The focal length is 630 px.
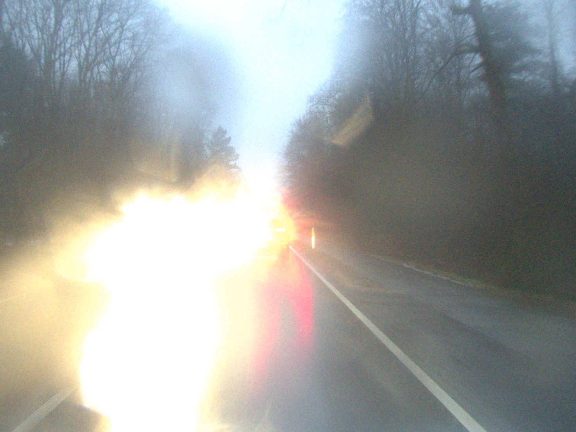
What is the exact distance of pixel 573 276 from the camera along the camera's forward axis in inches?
858

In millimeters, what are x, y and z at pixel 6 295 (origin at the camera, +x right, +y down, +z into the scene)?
(-6209, 1673, 13788)

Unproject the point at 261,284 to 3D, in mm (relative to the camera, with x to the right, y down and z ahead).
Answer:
(-888, 2205, 21384)

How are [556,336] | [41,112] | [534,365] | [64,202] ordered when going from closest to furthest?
1. [534,365]
2. [556,336]
3. [41,112]
4. [64,202]

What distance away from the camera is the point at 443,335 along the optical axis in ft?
27.9

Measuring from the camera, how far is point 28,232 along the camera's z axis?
38.0m

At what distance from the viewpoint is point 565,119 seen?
727 inches

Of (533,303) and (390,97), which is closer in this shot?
(533,303)

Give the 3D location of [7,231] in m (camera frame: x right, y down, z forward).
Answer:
(-13.69, 0.71, 30.48)

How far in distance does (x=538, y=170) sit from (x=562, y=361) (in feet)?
54.2

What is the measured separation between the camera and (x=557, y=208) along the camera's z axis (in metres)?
22.4

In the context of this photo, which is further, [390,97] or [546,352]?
[390,97]

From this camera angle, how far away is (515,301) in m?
13.2

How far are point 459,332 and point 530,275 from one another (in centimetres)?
1390

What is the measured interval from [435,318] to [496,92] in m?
15.9

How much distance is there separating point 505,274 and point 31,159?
1118 inches

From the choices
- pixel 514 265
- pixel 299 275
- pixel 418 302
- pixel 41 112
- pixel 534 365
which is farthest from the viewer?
pixel 41 112

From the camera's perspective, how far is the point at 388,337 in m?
8.21

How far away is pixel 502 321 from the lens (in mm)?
10053

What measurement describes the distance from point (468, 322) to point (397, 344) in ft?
8.77

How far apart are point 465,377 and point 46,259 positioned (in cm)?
2620

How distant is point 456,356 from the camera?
7.18 meters

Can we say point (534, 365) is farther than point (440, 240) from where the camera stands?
No
